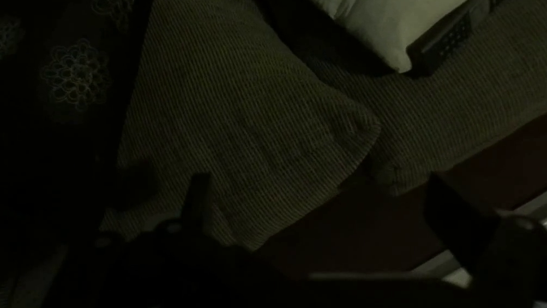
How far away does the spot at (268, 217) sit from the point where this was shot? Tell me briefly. 52.7cm or so.
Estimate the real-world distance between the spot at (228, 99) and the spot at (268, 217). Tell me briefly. About 16.4cm, straight-line.
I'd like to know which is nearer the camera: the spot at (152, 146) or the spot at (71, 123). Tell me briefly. Should be the spot at (71, 123).
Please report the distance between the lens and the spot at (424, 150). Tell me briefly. 53.7cm from the camera.
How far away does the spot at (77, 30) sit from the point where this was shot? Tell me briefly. Maybe 40.1cm.
